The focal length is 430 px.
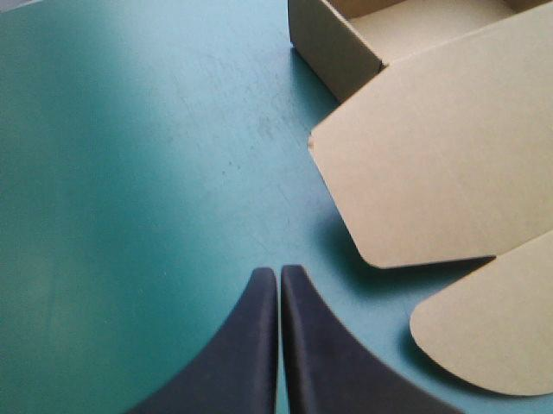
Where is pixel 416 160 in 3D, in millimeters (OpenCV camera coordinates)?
(112, -20, 337)

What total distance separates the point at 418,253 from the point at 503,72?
158 mm

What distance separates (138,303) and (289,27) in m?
0.368

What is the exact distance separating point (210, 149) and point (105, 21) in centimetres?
29.7

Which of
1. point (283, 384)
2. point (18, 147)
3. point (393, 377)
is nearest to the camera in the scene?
point (393, 377)

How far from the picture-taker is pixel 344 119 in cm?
36.8

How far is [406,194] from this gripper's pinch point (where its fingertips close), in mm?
238

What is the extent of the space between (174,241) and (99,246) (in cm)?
6.9

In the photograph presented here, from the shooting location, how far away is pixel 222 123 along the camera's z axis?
47.7 centimetres

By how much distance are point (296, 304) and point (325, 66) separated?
421mm

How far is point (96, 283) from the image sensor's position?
1.225ft

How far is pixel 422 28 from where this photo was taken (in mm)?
540

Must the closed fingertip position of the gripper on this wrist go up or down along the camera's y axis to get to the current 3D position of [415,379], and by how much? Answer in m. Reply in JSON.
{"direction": "down", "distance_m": 0.109}

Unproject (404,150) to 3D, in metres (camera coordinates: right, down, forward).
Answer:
(0.105, -0.028, 0.341)

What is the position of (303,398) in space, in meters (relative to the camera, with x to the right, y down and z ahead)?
(0.004, 0.031, 0.062)

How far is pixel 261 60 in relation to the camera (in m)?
0.534

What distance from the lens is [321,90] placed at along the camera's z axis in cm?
49.5

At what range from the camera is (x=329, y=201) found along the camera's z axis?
0.407 meters

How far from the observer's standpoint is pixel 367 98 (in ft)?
1.194

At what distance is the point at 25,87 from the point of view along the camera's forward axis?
21.02 inches

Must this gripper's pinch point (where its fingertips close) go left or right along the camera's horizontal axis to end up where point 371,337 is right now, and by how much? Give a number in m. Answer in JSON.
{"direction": "right", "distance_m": 0.074}

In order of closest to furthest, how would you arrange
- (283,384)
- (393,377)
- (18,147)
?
1. (393,377)
2. (283,384)
3. (18,147)

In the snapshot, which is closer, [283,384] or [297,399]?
[297,399]

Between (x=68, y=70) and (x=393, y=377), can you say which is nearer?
(x=393, y=377)

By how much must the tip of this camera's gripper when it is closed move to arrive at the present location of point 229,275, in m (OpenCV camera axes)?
(-0.039, 0.046, 0.249)

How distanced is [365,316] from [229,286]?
114 millimetres
